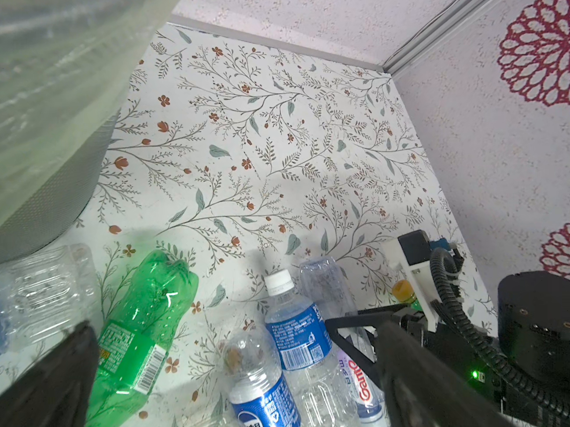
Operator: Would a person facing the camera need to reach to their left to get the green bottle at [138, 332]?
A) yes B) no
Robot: B) no
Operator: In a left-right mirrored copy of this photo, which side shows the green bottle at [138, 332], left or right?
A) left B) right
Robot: B) right
